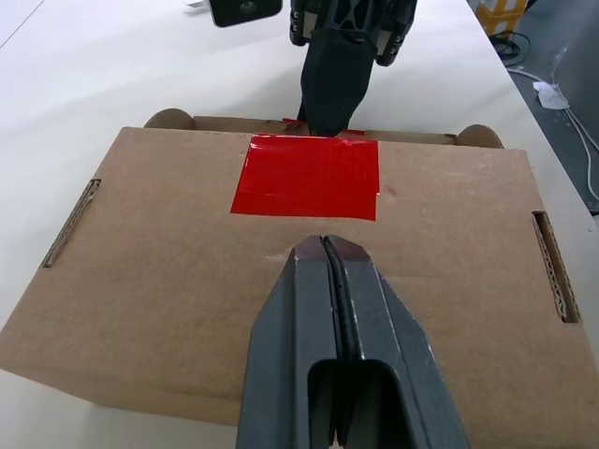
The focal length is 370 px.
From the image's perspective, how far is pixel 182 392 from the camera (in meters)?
0.085

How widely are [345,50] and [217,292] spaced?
0.112 m

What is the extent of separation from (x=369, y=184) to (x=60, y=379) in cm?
10.4

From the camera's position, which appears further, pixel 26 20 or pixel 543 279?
pixel 26 20

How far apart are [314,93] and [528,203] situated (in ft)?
0.295

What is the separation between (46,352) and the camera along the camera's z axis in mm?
92

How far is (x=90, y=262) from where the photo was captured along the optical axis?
108mm

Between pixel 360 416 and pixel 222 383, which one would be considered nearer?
pixel 360 416

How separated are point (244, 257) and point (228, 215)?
0.017 m

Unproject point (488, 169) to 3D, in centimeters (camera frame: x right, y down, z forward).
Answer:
(6.5, -1.9, 12.6)

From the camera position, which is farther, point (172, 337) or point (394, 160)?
point (394, 160)

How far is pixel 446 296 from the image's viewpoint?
0.099m

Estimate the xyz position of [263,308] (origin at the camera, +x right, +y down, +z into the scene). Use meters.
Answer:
(-0.007, 0.015, 0.069)

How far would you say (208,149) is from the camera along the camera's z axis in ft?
0.445

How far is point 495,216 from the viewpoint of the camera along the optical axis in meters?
0.114

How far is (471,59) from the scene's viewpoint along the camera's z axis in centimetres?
27.6

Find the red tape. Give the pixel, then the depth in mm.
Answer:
[307,176], 120 mm

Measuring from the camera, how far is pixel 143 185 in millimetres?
126
